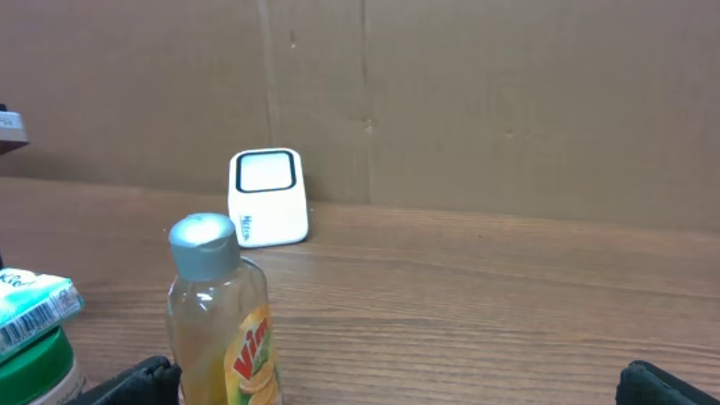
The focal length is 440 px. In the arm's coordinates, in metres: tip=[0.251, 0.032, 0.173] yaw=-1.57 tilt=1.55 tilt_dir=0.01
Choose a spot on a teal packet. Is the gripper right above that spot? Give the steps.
Teal packet: pixel (31, 301)
Spot straight below the gripper: below the picture
Offset right in the picture ≈ -0.193 m
Offset up in the picture ≈ 0.107 m
Picture right, in the arm's axes = (cos(yaw), sin(yaw)) = (cos(-1.57), sin(-1.57)) = (0.001, -1.000)
Picture up, in the arm's axes = (-sin(yaw), cos(yaw)) = (1.000, 0.001)
Move = offset right × picture right + offset up × picture up = -0.193 × (0.001, -1.000) + 0.107 × (1.000, 0.001) = (0.107, 0.193) m
New position = tip + move = (0.251, 0.032) + (0.107, 0.193) = (0.358, 0.225) m
Distance to move = √(0.107² + 0.193²) = 0.221 m
Lined up (within 0.02 m)? 0.221 ≥ 0.02, so no
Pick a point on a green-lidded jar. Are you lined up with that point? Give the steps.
Green-lidded jar: pixel (34, 382)
Spot straight below the gripper: below the picture
Offset right in the picture ≈ -0.186 m
Offset up in the picture ≈ 0.085 m
Picture right, in the arm's axes = (cos(yaw), sin(yaw)) = (cos(-1.57), sin(-1.57)) = (0.001, -1.000)
Picture up, in the arm's axes = (-sin(yaw), cos(yaw)) = (1.000, 0.001)
Move = offset right × picture right + offset up × picture up = -0.186 × (0.001, -1.000) + 0.085 × (1.000, 0.001) = (0.085, 0.186) m
New position = tip + move = (0.251, 0.032) + (0.085, 0.186) = (0.336, 0.218) m
Distance to move = √(0.085² + 0.186²) = 0.205 m
Lined up (within 0.02 m)? 0.205 ≥ 0.02, so no
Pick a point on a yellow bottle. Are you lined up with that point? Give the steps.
Yellow bottle: pixel (220, 332)
Spot straight below the gripper: below the picture
Offset right in the picture ≈ -0.098 m
Offset up in the picture ≈ 0.105 m
Picture right, in the arm's axes = (cos(yaw), sin(yaw)) = (cos(-1.57), sin(-1.57)) = (0.001, -1.000)
Picture up, in the arm's axes = (-sin(yaw), cos(yaw)) = (1.000, 0.001)
Move = offset right × picture right + offset up × picture up = -0.098 × (0.001, -1.000) + 0.105 × (1.000, 0.001) = (0.105, 0.098) m
New position = tip + move = (0.251, 0.032) + (0.105, 0.098) = (0.356, 0.130) m
Distance to move = √(0.105² + 0.098²) = 0.144 m
Lined up (within 0.02 m)? 0.144 ≥ 0.02, so no
